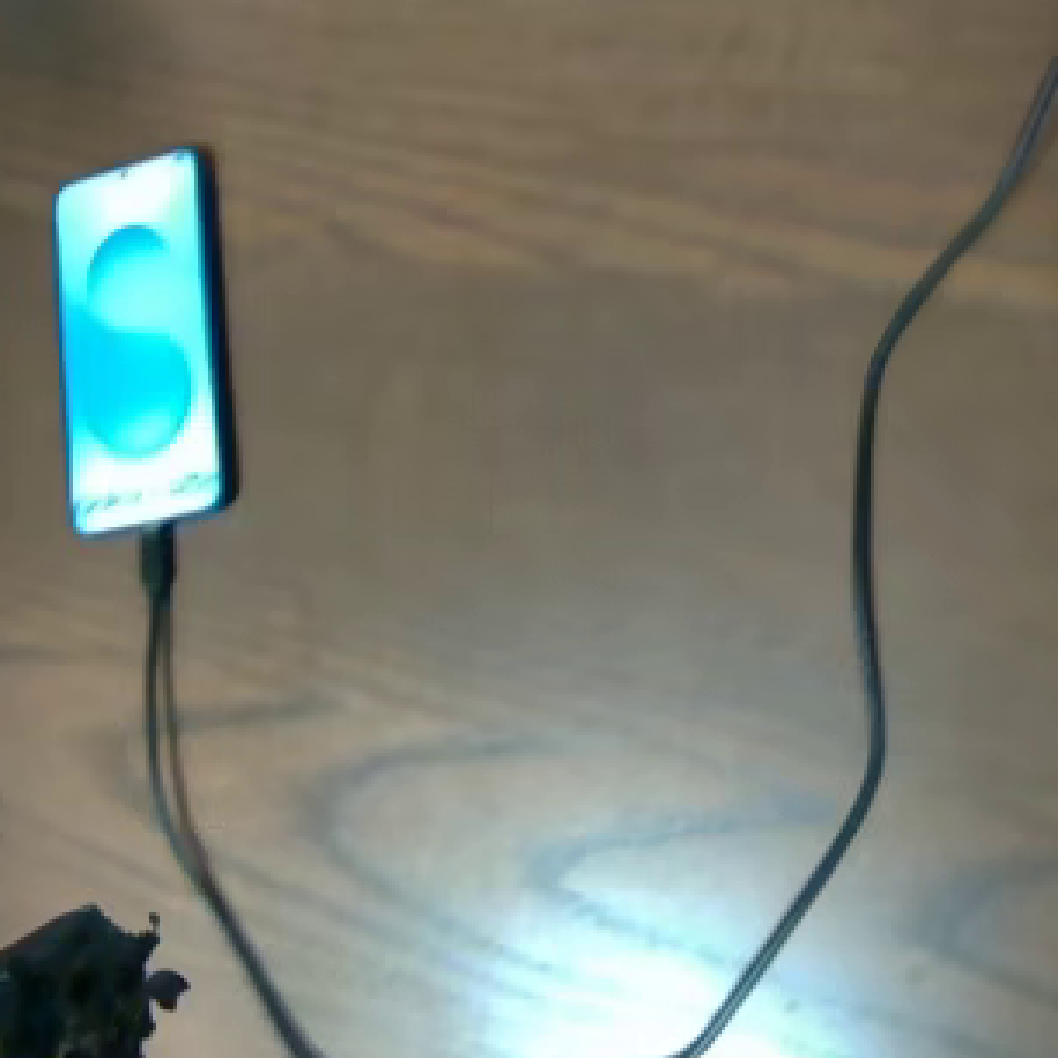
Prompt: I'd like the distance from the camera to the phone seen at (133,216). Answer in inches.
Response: 18.7 in

